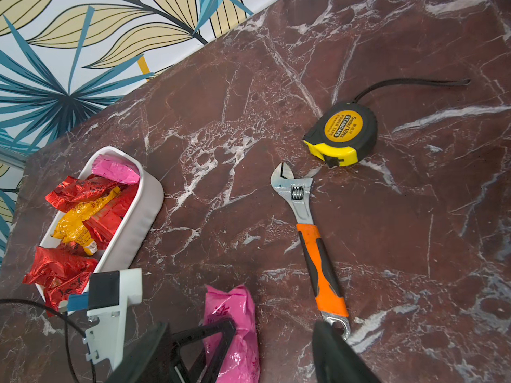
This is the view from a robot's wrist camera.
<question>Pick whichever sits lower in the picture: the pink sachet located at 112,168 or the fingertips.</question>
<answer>The fingertips are lower in the picture.</answer>
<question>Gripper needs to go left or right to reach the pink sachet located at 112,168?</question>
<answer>Left, no doubt.</answer>
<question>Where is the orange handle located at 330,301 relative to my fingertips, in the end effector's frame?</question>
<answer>Move 9.5 cm to the right, 10.8 cm down and 11.2 cm forward.</answer>
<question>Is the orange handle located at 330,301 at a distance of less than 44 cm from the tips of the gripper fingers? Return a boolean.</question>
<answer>true</answer>
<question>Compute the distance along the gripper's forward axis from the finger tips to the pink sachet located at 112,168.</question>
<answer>Something like 24.7 cm.</answer>
